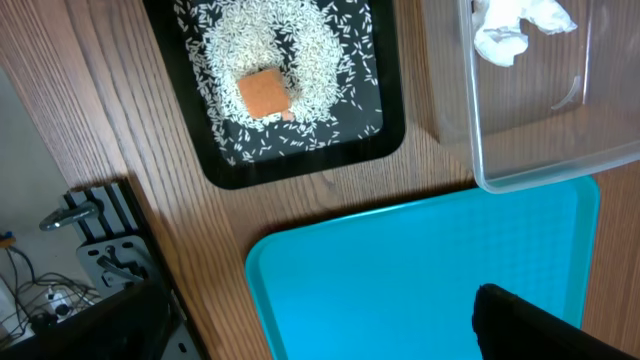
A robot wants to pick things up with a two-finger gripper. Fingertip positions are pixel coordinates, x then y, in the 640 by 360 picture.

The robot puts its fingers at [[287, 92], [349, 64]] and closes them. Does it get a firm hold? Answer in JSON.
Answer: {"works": false, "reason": "finger_hits_object"}

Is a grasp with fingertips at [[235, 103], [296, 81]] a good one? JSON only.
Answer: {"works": true}

